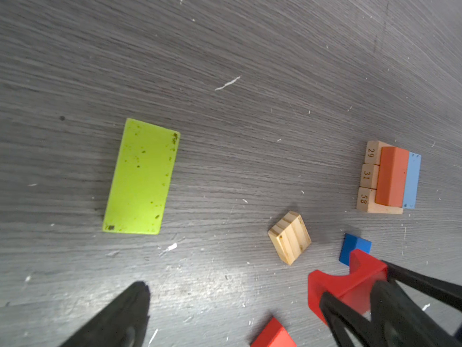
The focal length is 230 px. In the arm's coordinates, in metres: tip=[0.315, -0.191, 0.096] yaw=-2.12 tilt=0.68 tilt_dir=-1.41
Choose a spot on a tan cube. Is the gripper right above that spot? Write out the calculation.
Tan cube: at (289, 238)
Spot straight below the gripper: (193, 236)
Offset right in the picture: about 0.076 m
Offset up in the picture: about -0.011 m
Picture right, in the arm's axes = (cos(yaw), sin(yaw)) = (cos(-2.12), sin(-2.12)) = (-0.522, -0.853)
Picture up, in the arm's axes = (-sin(yaw), cos(yaw)) = (0.853, -0.522)
Move = offset right * picture right + offset up * picture up = 0.076 * (-0.522, -0.853) + (-0.011) * (0.853, -0.522) = (-0.049, -0.059) m
New position = tip + move = (0.315, -0.191) + (-0.049, -0.059) = (0.266, -0.250) m
Length of the move = sqrt((-0.049)^2 + (-0.059)^2) = 0.077 m
Lined up (within 0.02 m)? 0.077 >= 0.02, so no
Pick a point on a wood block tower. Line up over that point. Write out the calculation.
Wood block tower: at (388, 178)
Spot straight below the gripper: (193, 236)
Offset right in the picture: about 0.199 m
Offset up in the picture: about 0.030 m
Picture right, in the arm's axes = (cos(yaw), sin(yaw)) = (cos(-2.12), sin(-2.12)) = (-0.522, -0.853)
Picture up, in the arm's axes = (-sin(yaw), cos(yaw)) = (0.853, -0.522)
Move = offset right * picture right + offset up * picture up = 0.199 * (-0.522, -0.853) + 0.030 * (0.853, -0.522) = (-0.078, -0.185) m
New position = tip + move = (0.315, -0.191) + (-0.078, -0.185) = (0.237, -0.376) m
Length of the move = sqrt((-0.078)^2 + (-0.185)^2) = 0.201 m
Lined up already (within 0.02 m)? 0.201 >= 0.02, so no
